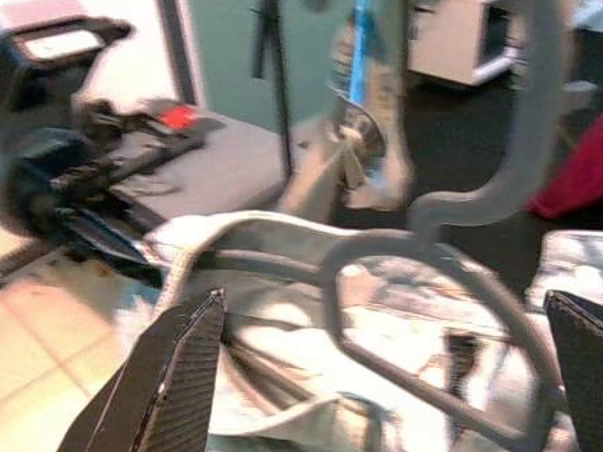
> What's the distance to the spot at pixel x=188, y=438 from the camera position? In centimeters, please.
8.4
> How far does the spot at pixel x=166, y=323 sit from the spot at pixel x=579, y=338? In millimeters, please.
73
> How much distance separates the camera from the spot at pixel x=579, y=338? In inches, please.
3.6
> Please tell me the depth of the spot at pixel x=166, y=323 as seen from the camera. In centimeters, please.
9.5
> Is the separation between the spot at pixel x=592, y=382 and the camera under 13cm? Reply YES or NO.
YES
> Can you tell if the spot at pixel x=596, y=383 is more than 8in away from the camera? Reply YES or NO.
NO
